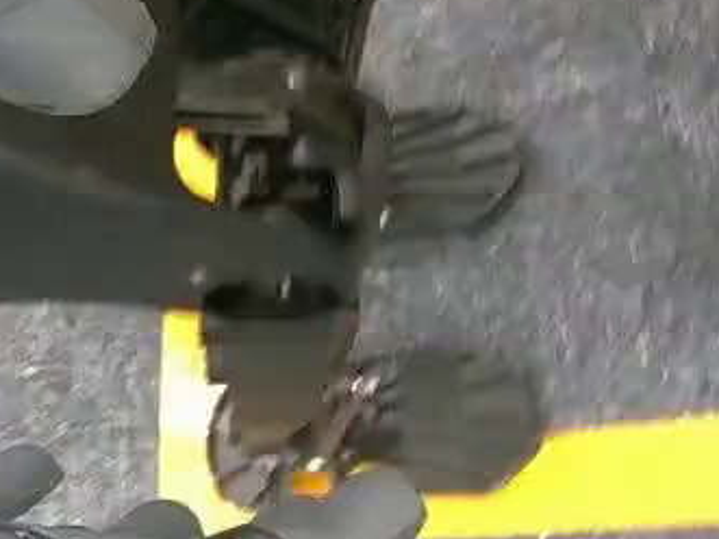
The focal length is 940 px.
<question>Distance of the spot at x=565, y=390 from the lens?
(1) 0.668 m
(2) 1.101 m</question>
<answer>1</answer>
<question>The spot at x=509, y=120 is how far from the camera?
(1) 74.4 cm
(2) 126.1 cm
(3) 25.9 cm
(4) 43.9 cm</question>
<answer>1</answer>
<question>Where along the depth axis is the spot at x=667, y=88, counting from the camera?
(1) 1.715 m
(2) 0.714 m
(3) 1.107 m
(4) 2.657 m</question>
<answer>2</answer>
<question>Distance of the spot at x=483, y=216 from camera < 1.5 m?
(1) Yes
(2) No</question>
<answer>1</answer>
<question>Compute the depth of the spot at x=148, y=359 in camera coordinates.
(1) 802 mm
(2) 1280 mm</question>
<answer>1</answer>
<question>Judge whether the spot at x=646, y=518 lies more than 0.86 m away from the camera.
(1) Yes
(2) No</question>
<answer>2</answer>
